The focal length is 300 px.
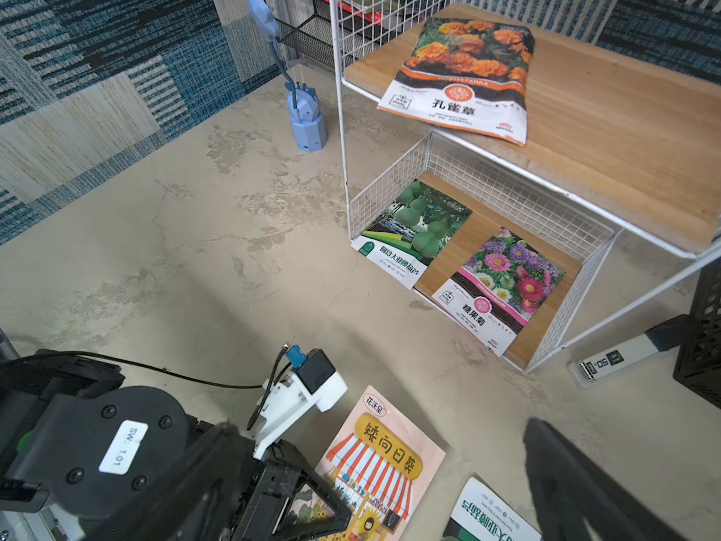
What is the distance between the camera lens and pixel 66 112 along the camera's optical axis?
548mm

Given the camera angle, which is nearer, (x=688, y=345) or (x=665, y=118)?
(x=665, y=118)

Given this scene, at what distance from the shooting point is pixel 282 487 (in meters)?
0.229

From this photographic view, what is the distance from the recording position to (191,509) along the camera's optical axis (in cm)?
7.8

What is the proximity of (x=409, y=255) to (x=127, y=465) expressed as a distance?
0.368 m

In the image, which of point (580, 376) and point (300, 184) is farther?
point (300, 184)

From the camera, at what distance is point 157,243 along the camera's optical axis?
1.659 ft

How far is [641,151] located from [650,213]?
0.056 m

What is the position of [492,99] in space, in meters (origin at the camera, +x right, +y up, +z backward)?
(0.107, 0.128, -0.236)

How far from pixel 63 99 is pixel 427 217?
0.630 m

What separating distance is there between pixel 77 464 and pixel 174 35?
0.708 meters

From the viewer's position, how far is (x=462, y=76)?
0.833 ft

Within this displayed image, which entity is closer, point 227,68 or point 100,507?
point 100,507

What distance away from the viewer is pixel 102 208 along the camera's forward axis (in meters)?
0.548

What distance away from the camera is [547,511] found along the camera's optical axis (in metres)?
0.080

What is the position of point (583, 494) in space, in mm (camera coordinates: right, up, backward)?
(51, -47, -66)

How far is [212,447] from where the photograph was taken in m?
0.085

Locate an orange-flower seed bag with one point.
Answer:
(464,75)

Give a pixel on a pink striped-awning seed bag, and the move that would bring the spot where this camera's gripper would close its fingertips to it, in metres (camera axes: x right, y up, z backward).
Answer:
(374,463), offset (0.009, -0.141, -0.229)
